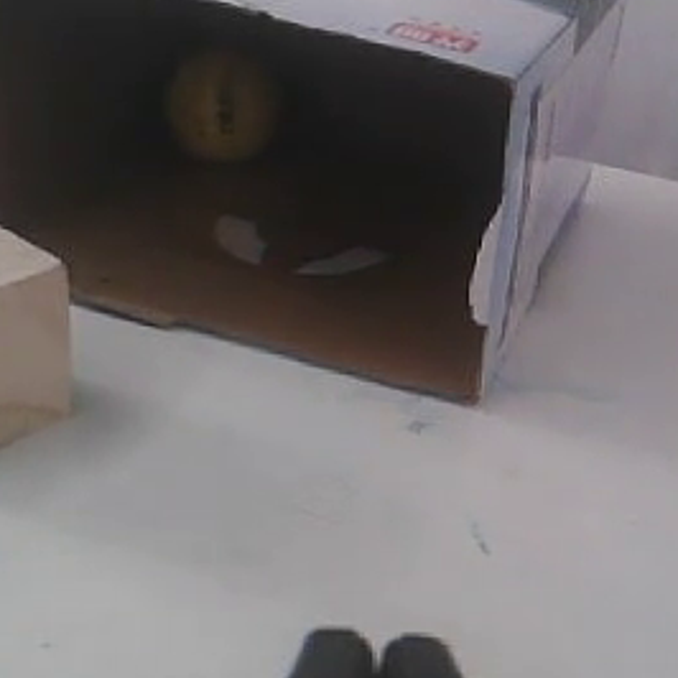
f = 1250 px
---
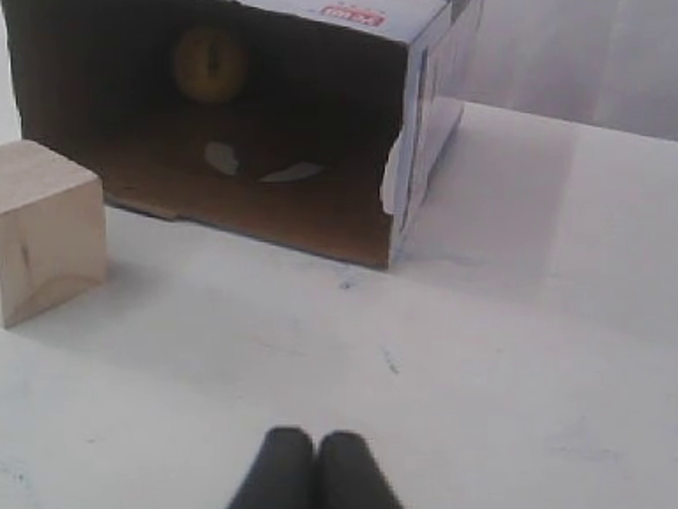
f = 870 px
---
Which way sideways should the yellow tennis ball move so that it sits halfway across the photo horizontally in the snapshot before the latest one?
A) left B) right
B
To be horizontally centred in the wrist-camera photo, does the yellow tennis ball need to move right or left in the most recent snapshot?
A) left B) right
B
